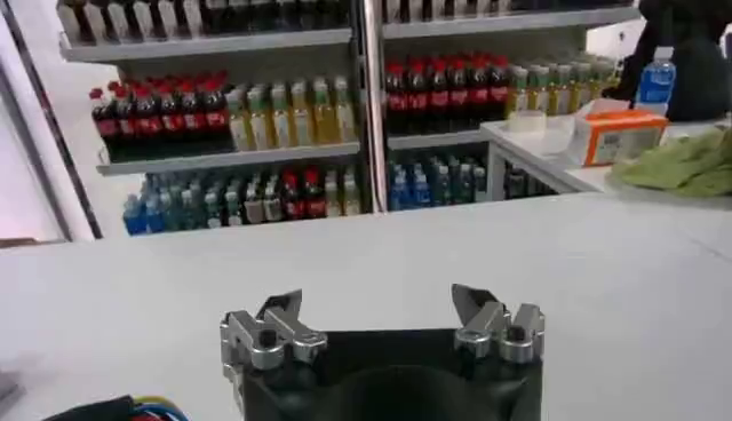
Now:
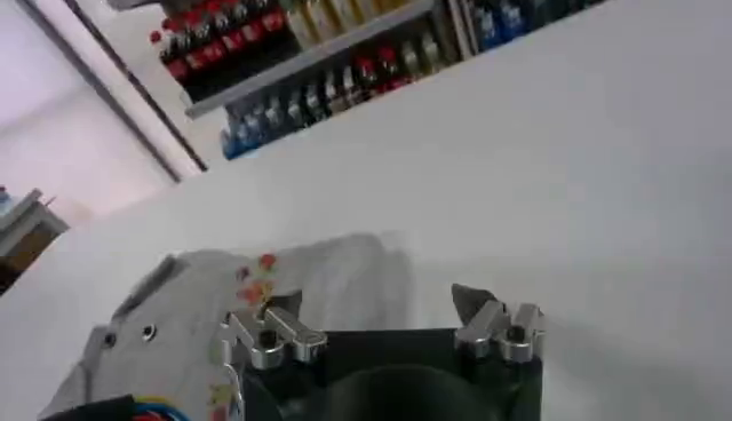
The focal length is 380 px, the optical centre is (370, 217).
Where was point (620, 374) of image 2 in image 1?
out of view
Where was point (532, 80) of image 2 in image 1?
[379, 251]
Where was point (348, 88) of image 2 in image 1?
[268, 194]
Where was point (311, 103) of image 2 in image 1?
[230, 196]
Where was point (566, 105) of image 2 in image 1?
[391, 281]
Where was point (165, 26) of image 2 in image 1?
[110, 88]
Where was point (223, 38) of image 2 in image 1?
[164, 117]
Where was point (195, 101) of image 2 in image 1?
[113, 161]
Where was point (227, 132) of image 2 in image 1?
[136, 196]
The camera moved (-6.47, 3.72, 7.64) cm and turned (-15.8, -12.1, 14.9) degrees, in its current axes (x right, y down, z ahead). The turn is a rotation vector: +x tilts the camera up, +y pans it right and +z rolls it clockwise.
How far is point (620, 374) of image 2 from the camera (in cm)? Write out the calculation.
Same point in image 1: out of view, so can't triangulate
Depth by eye ≈ 18.1 cm
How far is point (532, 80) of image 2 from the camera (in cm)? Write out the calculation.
Same point in image 1: (379, 251)
Lens distortion: small
With the camera's turn undone = (379, 251) rotated by (15.8, 12.1, -14.9) degrees = (456, 131)
Parallax in x = 456 − 532 = -76 px
Pixels from centre = 456 − 370 = 86 px
Depth = (focal length × move right − pixels from centre × move ahead) ÷ parallax = (380 × (-6.47) − 86 × 7.64) ÷ (-76) = (-2458.6 − 657.04) ÷ (-76) = -3115.64 ÷ (-76) = 41.0 cm
